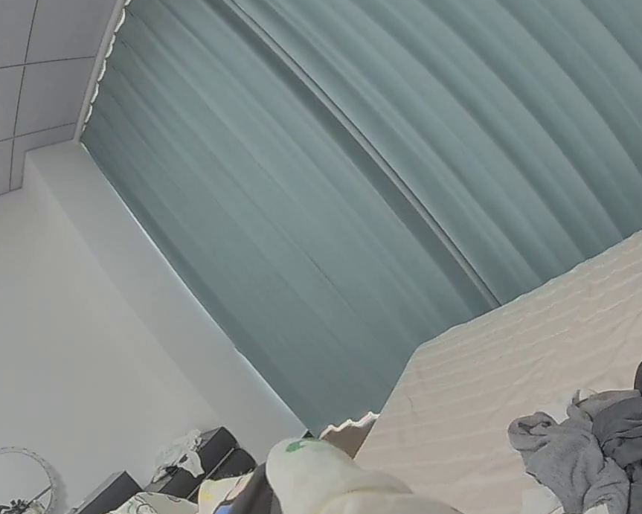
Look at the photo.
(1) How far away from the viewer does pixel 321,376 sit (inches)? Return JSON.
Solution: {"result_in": 91.4}
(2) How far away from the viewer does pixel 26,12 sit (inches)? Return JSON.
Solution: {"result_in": 56.9}
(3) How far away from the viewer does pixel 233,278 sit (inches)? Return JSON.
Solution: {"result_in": 92.1}
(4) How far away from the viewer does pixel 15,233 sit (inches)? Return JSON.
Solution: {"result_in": 89.9}
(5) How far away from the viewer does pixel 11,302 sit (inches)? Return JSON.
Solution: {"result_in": 81.0}
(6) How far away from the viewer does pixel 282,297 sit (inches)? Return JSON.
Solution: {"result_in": 87.0}
